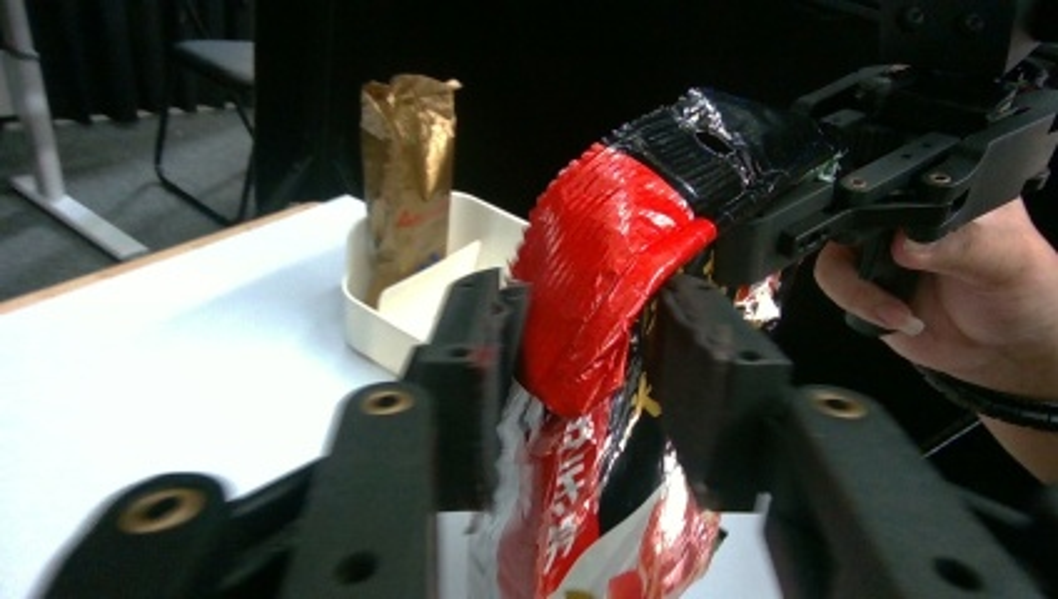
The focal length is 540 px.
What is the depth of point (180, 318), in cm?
37.8
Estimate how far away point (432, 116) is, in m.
0.36
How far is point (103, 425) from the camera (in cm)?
29.5
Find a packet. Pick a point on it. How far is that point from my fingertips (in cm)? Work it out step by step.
Where the fingertips would meet: pixel (575, 335), depth ≈ 11.4 cm
Packet: pixel (405, 106), depth ≈ 34.5 cm
Ahead = object depth - fingertip depth = 34.5 - 11.4 = 23.1 cm
Right of the fingertips ≈ -8.9 cm
Down from the fingertips ≈ -13.1 cm
Straight-line distance = √(ahead² + right² + down²) = √(23.1² + (-8.9)² + (-13.1)²) = 28.0 cm
